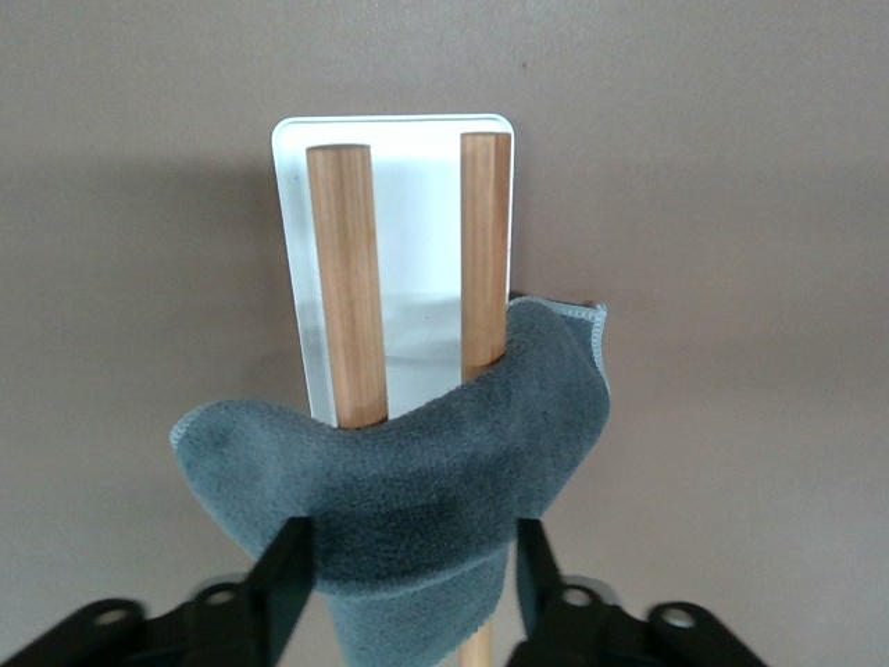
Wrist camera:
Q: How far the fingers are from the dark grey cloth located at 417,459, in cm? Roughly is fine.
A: 3 centimeters
